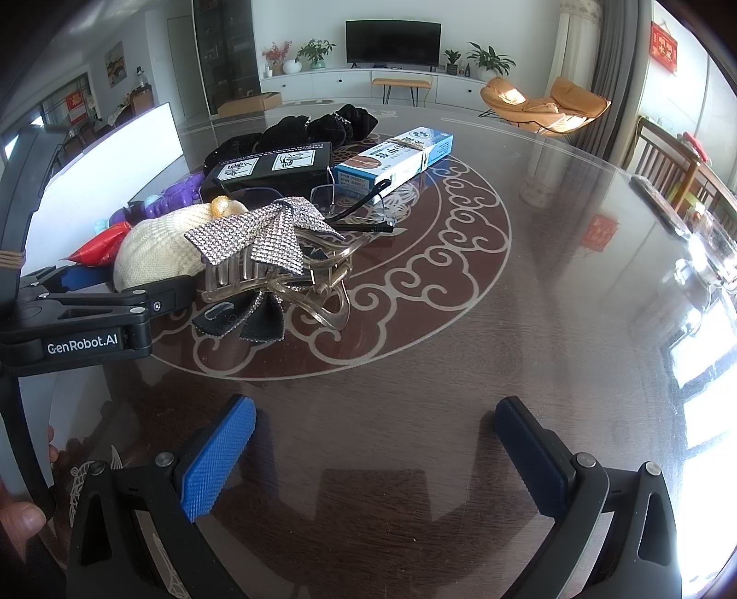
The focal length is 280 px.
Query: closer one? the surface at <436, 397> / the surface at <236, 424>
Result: the surface at <236, 424>
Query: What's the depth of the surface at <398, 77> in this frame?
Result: approx. 71.3in
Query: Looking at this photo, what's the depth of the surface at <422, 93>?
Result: approx. 74.5in
